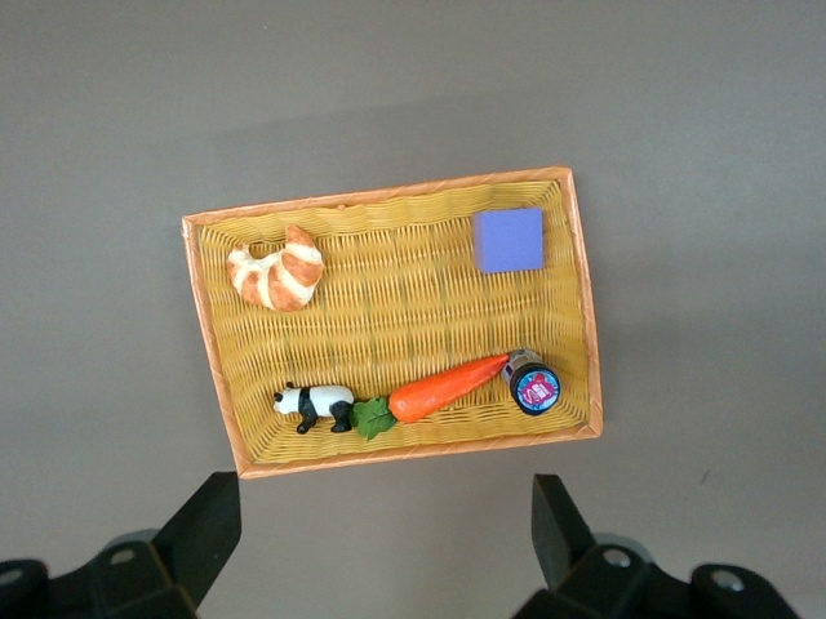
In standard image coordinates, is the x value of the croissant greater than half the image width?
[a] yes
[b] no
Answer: b
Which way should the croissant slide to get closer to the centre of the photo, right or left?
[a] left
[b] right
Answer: b
